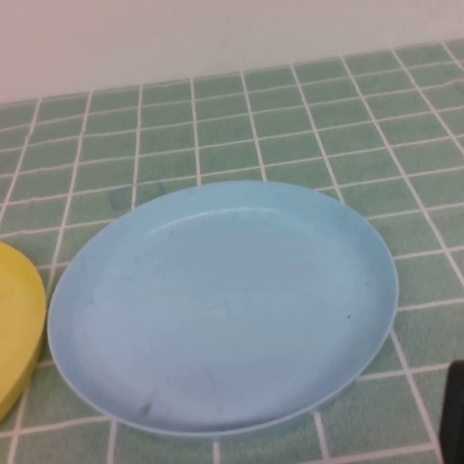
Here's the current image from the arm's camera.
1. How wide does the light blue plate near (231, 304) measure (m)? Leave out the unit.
0.189
